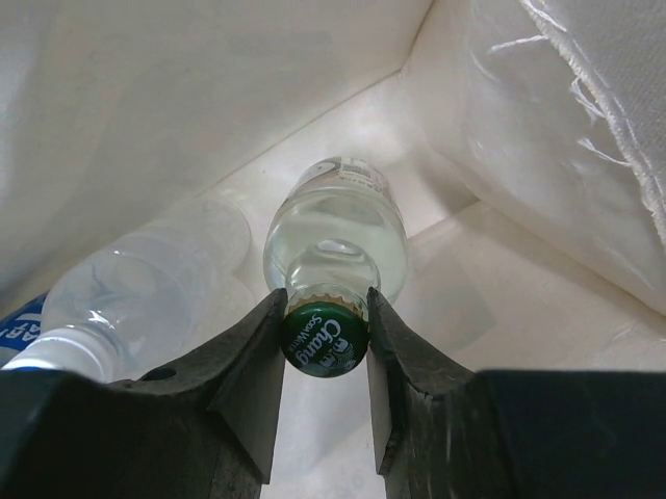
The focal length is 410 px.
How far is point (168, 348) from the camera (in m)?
0.195
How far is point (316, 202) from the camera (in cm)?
17.2
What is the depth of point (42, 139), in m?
0.126
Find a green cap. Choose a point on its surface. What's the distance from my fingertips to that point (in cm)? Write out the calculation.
Where the fingertips would meet: at (326, 298), depth ≈ 14.9 cm
Green cap: at (325, 338), depth ≈ 9.6 cm
Forward = object depth − fingertip depth = 9.6 − 14.9 = -5.3 cm
Right of the fingertips ≈ 0.2 cm
Down from the fingertips ≈ 0.3 cm
Straight-line distance = √(forward² + right² + down²) = √((-5.3)² + 0.2² + 0.3²) = 5.3 cm
